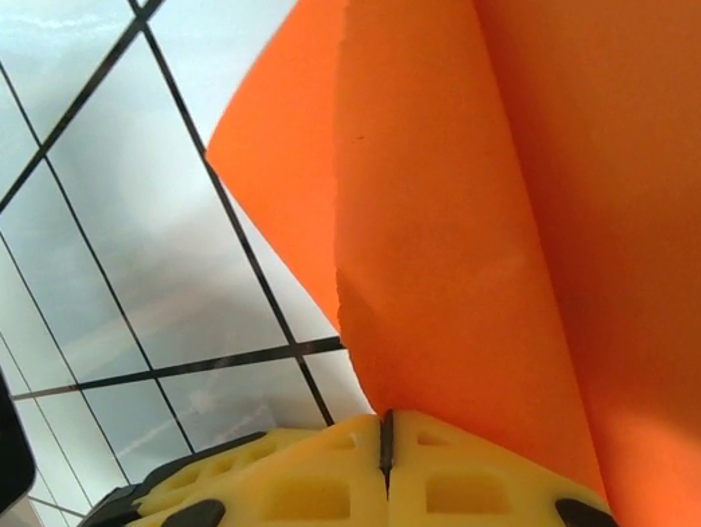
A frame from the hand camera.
Q1. Does the camera see pixel [335, 456] from a shorter distance than pixel [183, 355]?
A1. Yep.

Q2. For this image, determine the depth of pixel [282, 3].
A2. 11.1 centimeters.

Q3. I need the actual distance from pixel [30, 179] to pixel [634, 278], not the on-screen one.
A3. 24.0 centimeters.

Q4. How far away from the viewer does pixel [30, 179] sit?
A4. 23.3 centimeters.

Q5. How far back from the lens is pixel [243, 507]?
A5. 6.4 centimeters.

